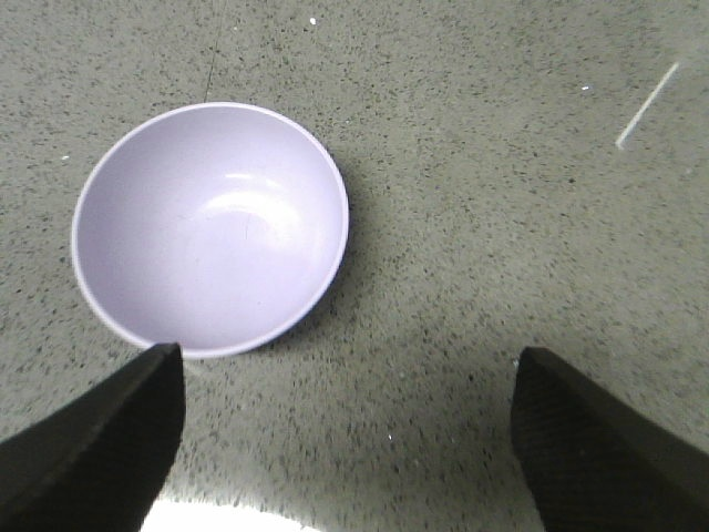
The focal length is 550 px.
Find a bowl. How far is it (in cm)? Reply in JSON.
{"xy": [213, 218], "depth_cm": 31.5}
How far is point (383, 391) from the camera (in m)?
0.29
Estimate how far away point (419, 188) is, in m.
0.34
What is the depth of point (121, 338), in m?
0.30
